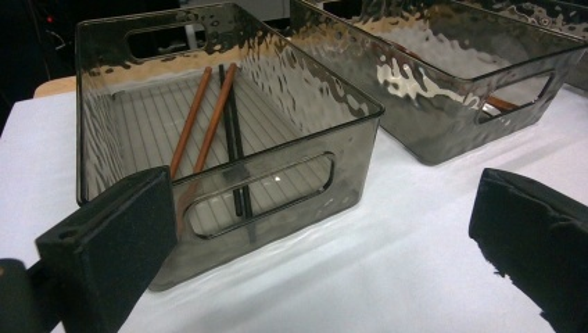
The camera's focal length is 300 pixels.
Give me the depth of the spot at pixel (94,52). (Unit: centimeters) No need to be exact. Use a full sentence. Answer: Relative to the camera, the spot at pixel (94,52) sits at a depth of 30 cm.
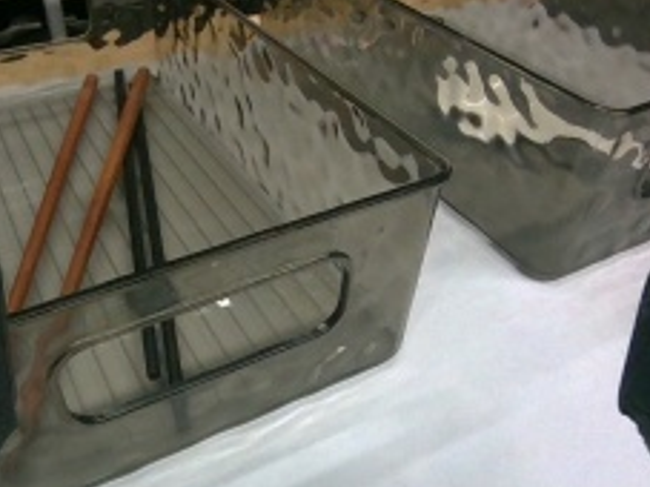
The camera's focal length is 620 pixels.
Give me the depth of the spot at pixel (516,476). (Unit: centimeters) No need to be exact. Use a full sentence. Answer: Relative to the camera, the spot at pixel (516,476) sits at a depth of 19 cm.
